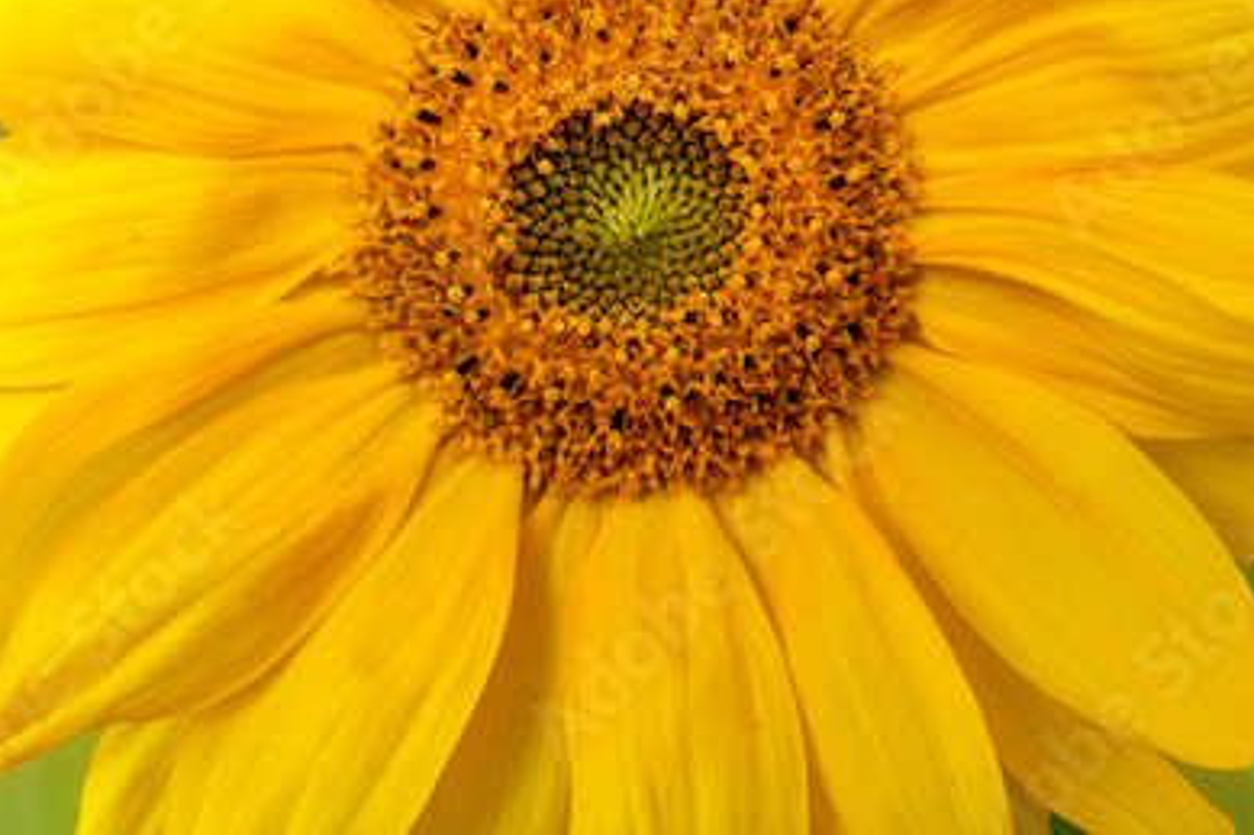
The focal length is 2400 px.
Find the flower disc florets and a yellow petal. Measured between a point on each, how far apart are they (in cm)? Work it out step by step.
Flower disc florets: pixel (639, 224), depth ≈ 28.6 cm
Yellow petal: pixel (191, 562), depth ≈ 27.4 cm
Offset in the image plane ≈ 6.4 cm
Depth offset = 28.6 − 27.4 = 1.2 cm
Straight-line distance = √(offset in the image plane² + depth offset²) = √(6.4² + 1.2²) = 6.5 cm
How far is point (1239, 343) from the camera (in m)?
0.254
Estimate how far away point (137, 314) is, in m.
0.281
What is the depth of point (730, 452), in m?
0.285
